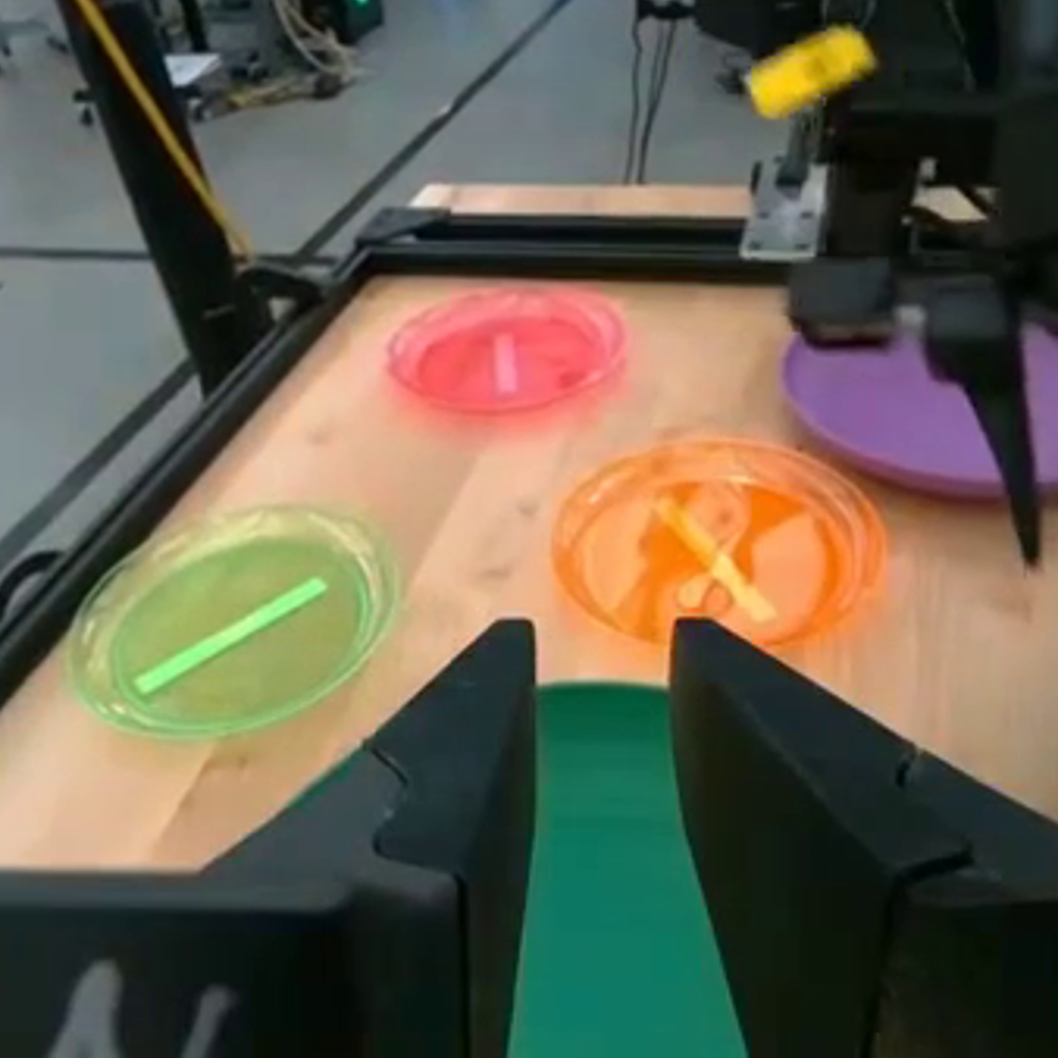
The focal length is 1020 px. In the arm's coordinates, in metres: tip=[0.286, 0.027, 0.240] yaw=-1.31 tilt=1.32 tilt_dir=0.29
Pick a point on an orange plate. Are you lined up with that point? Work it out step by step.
Orange plate: pixel (718, 543)
Spot straight below the gripper: below the image
Error right in the image: about 0.070 m
Error up in the image: about 0.325 m
Image right, in the arm's axes = (cos(yaw), sin(yaw)) = (cos(-1.31), sin(-1.31)) = (0.258, -0.966)
Image up, in the arm's axes = (-sin(yaw), cos(yaw)) = (0.966, 0.258)
Move = error right * image right + error up * image up = 0.070 * (0.258, -0.966) + 0.325 * (0.966, 0.258) = (0.332, 0.016) m
Target = tip + move = (0.286, 0.027) + (0.332, 0.016) = (0.618, 0.043) m
Length of the move = sqrt(0.332^2 + 0.016^2) = 0.332 m
Lined up (within 0.02 m)? 0.332 >= 0.02, so no
